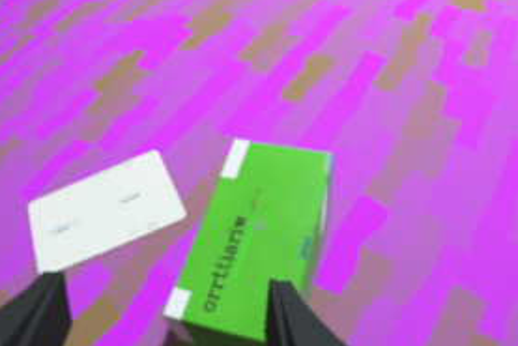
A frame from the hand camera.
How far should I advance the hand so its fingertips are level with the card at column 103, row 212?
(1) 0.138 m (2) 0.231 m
1

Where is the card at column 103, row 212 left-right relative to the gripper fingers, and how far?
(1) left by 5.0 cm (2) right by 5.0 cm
1

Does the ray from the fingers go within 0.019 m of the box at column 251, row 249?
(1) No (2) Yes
1

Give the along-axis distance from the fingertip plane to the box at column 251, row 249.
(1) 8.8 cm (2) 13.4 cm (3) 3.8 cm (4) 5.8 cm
4

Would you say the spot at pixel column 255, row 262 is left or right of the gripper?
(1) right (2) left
1

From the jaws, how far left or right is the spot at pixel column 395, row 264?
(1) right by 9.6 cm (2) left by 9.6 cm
1

